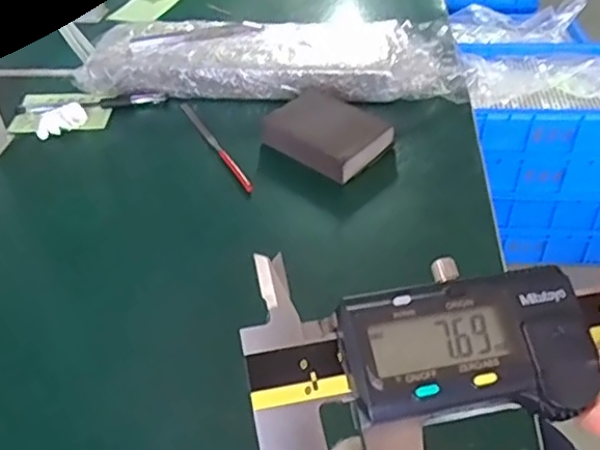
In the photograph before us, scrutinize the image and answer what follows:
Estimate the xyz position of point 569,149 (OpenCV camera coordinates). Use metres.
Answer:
(0.513, -0.143, 1.213)

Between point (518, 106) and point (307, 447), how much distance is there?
1.200 m

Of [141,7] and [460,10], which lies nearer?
[141,7]

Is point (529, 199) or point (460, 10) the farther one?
point (460, 10)

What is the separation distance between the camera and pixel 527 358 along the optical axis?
14.8 centimetres

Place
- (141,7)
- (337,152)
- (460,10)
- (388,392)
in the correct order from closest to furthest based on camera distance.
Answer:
(388,392) < (337,152) < (141,7) < (460,10)

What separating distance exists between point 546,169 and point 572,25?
1.547 ft

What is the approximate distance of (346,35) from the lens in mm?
620

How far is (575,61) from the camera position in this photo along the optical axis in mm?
1269

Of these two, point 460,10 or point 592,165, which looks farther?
point 460,10

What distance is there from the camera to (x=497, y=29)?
1.490m

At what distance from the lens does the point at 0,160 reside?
0.578 metres

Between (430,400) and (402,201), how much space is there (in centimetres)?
37.3

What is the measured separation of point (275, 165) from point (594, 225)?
99.4cm

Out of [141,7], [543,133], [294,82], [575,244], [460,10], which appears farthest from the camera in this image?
[460,10]

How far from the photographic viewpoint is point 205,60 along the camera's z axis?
59.8 cm

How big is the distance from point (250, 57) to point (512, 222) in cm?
86.4

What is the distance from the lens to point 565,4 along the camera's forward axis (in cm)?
147.5

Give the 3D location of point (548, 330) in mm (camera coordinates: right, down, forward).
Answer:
(59, 25, 150)

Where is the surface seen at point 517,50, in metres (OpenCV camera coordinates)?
(0.467, -0.376, 1.368)

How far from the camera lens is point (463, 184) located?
0.519 meters

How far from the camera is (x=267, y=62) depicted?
23.34 inches

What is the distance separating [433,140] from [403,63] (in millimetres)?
86
